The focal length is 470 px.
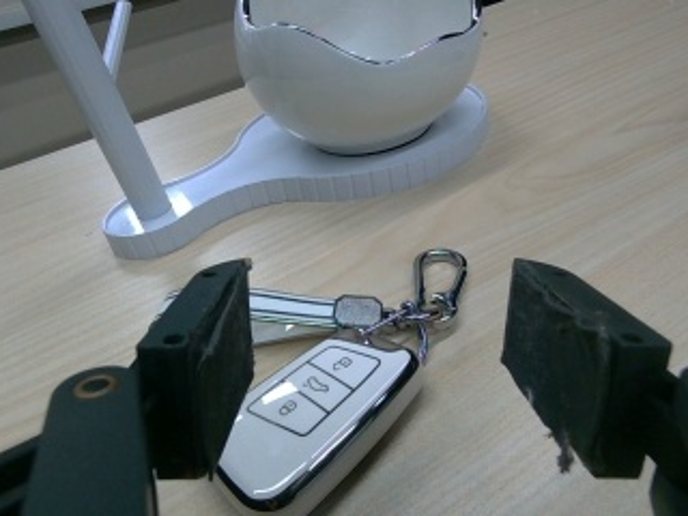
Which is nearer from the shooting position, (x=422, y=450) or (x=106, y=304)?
(x=422, y=450)

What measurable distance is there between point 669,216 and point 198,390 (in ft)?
0.70

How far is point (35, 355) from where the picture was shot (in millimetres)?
200

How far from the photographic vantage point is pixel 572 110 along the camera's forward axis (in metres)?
0.30

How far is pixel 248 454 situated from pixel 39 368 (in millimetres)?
121

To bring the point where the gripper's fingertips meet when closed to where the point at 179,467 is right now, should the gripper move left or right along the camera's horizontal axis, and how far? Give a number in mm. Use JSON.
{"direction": "left", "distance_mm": 34}

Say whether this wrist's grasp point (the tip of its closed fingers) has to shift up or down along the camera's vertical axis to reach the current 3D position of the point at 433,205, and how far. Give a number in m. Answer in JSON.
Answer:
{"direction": "up", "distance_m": 0.035}

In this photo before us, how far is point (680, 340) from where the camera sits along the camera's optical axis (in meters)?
0.15

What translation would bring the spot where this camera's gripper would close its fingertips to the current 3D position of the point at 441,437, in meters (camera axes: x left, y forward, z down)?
(-0.020, 0.023, 0.045)

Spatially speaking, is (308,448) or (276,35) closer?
(308,448)

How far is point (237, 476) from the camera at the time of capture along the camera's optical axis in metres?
0.12

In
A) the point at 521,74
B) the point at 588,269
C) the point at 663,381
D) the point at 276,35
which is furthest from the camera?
the point at 521,74

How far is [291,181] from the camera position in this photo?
0.840 feet

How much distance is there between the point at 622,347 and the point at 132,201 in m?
0.24

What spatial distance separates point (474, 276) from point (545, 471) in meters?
0.08

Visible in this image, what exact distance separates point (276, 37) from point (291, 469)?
0.18 metres

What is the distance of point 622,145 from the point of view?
25.8cm

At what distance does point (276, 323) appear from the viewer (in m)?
0.17

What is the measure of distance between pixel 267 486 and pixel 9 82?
54.95 inches

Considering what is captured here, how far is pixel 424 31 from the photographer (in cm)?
26.5

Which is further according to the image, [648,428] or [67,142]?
[67,142]

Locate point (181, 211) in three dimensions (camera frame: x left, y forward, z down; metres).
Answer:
(0.087, 0.250, -0.025)

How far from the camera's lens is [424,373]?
0.16m

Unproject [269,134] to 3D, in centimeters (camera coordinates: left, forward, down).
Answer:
(4.9, 31.0, -8.2)

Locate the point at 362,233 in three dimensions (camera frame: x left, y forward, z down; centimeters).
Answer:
(-0.9, 23.1, -1.2)

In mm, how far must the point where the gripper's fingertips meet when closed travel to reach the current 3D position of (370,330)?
55

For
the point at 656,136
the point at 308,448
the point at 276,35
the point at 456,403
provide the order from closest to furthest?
the point at 308,448, the point at 456,403, the point at 276,35, the point at 656,136
